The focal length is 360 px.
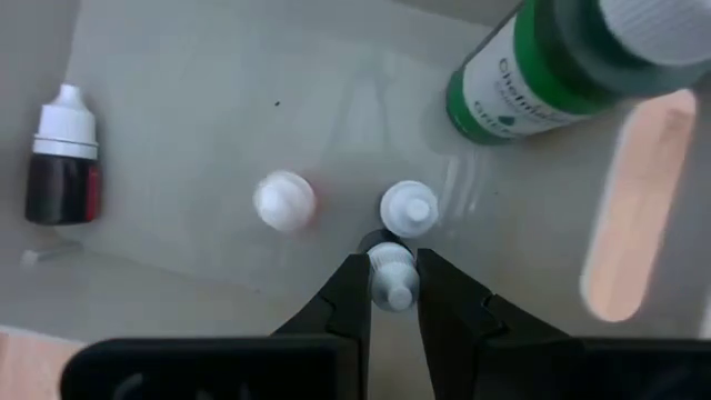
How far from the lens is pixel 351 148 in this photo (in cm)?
14.0

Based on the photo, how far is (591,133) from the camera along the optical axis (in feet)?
0.471

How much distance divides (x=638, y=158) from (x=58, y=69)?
0.230 meters

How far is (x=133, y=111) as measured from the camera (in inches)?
5.36

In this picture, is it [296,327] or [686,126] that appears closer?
[296,327]

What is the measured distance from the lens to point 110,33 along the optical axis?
13.4 centimetres

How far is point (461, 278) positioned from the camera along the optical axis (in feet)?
0.270

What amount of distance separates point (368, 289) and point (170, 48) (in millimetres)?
122

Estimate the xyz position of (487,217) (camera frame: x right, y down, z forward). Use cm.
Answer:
(5.2, 0.6, 14.4)

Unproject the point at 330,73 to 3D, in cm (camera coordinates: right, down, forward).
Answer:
(-1.1, -5.0, 13.9)

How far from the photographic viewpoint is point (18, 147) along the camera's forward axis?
121 mm

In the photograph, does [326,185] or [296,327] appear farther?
[326,185]

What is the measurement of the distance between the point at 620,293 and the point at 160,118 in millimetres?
199

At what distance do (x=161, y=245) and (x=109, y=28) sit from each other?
84 millimetres

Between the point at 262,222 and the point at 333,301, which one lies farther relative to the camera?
the point at 262,222

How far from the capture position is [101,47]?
13.4cm

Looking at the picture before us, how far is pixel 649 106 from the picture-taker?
0.146 metres
